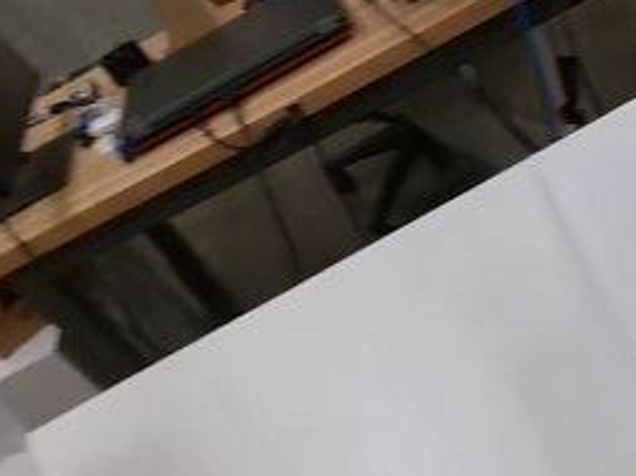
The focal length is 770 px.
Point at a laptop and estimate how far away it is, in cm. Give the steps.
Position in the image: (229, 54)
Edges: (119, 126), (337, 3)
Size in the image = sqrt((337 - 119)^2 + (126 - 3)^2) = 250 px
Physical size ≈ 33.3 cm
Distance from the camera = focal length * physical size / size in the image = 770 * 33.3 / 250 = 102.6 cm
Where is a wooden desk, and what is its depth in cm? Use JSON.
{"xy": [300, 87], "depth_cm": 95.6}
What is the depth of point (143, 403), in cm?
54.2
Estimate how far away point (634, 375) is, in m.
0.386
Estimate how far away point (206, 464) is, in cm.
47.2
